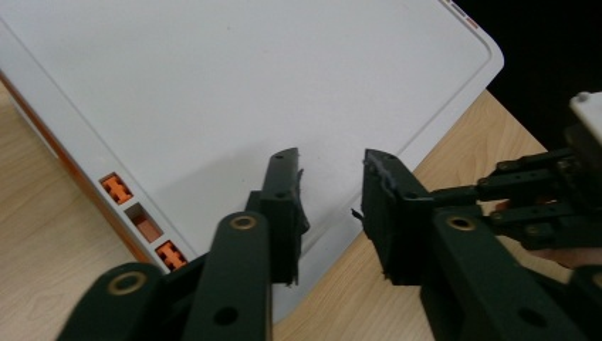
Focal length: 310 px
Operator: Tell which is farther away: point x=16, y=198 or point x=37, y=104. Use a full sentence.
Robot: Between point x=16, y=198 and point x=37, y=104, the greater distance from the camera belongs to point x=16, y=198.
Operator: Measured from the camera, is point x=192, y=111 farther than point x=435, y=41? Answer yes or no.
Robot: No
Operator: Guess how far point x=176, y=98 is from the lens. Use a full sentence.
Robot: Along the camera's viewing axis, point x=176, y=98 is 4.5 inches out.
